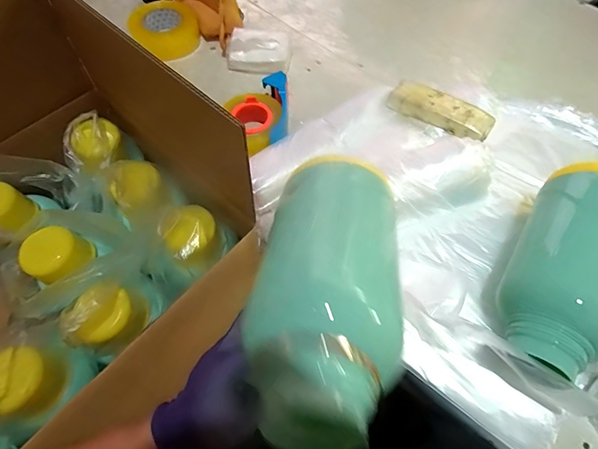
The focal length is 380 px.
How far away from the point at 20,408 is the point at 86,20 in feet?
1.860

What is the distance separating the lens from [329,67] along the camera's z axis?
764mm

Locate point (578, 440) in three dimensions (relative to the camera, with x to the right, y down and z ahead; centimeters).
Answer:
(33.4, 25.6, 47.1)

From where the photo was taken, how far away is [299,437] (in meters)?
0.250

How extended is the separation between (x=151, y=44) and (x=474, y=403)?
824 millimetres

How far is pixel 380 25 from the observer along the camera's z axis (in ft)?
2.706

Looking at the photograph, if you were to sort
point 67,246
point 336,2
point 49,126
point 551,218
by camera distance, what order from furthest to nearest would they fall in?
point 336,2 → point 49,126 → point 67,246 → point 551,218

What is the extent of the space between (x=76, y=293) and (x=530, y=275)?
56.7cm

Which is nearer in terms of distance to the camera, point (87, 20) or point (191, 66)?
point (87, 20)

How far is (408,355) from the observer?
0.493m

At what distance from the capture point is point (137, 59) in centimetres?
68.9

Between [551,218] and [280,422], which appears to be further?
[551,218]

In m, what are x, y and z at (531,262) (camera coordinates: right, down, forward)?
(0.278, 0.044, 0.460)

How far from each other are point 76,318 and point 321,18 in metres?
0.751

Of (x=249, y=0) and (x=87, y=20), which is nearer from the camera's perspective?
(x=87, y=20)

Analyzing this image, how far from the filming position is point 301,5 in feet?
2.793

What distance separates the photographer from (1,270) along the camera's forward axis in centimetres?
55.8

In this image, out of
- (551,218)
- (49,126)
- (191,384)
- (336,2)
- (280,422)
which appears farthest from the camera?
(336,2)

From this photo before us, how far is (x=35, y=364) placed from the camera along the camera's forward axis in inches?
19.23

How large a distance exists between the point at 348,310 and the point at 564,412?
37.5cm

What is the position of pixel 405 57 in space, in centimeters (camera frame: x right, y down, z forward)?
(22.5, -35.3, 78.7)

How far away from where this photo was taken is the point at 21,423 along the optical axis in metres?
0.496

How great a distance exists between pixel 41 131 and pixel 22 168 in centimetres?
8.0
